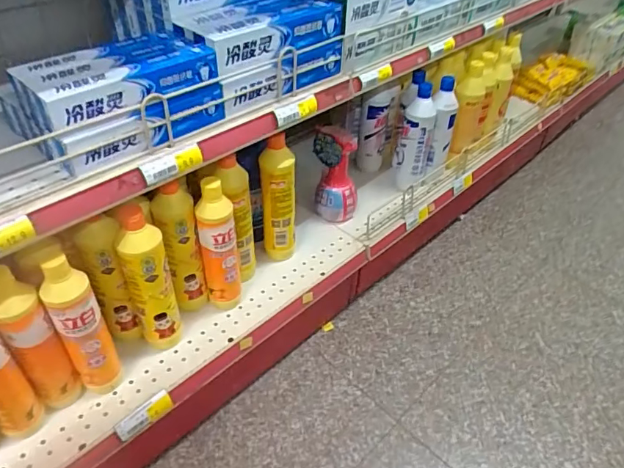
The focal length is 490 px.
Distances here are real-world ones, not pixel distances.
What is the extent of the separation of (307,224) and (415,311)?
31.5 cm

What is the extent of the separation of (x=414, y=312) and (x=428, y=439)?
0.957 ft

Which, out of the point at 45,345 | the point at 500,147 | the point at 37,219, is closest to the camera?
the point at 37,219

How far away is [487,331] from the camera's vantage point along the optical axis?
3.440ft

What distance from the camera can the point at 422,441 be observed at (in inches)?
33.35

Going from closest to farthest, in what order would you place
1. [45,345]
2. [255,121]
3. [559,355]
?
[45,345], [255,121], [559,355]

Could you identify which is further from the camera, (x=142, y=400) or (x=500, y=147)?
(x=500, y=147)

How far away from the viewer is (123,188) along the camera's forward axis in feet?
1.826

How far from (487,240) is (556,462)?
1.945ft

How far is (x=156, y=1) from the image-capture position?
637mm

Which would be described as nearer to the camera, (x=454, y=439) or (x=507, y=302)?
(x=454, y=439)

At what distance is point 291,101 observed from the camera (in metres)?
0.702

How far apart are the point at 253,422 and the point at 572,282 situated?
844mm

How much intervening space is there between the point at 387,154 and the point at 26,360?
0.843 metres

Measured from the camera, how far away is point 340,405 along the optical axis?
2.930 ft

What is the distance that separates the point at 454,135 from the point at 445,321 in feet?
1.381

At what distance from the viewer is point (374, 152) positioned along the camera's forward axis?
1.118 m

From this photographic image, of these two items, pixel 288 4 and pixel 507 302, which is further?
pixel 507 302

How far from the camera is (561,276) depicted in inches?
47.56

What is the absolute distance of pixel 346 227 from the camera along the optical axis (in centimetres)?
98.5

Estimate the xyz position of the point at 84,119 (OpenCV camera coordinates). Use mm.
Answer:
(-240, -121, 513)

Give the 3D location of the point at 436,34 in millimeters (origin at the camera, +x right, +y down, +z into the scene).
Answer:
(242, -389, 944)

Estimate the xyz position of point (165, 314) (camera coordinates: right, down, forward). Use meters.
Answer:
(-0.209, 0.115, 0.693)
